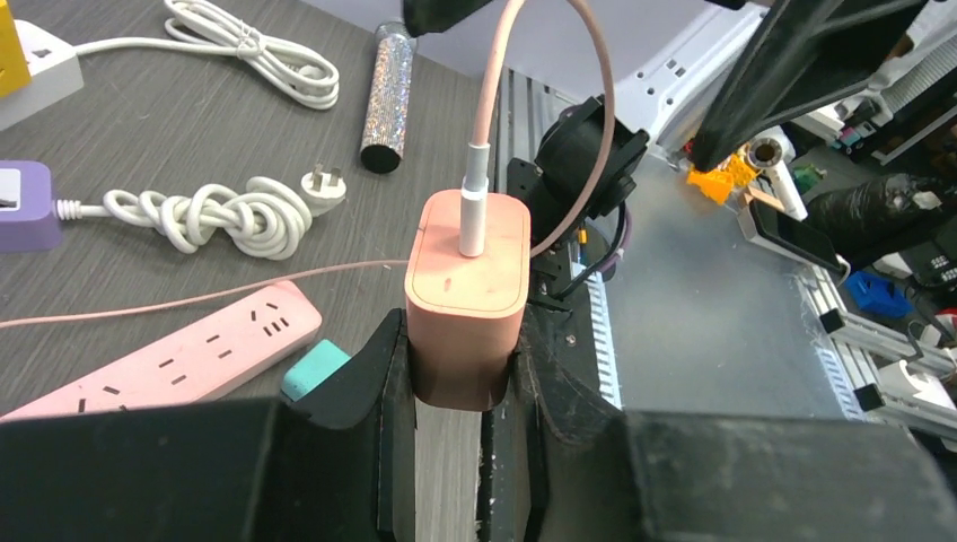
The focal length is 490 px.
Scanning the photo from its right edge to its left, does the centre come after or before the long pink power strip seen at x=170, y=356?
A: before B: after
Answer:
A: before
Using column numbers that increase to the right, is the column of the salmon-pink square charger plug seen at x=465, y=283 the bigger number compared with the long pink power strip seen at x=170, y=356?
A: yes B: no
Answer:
A: yes
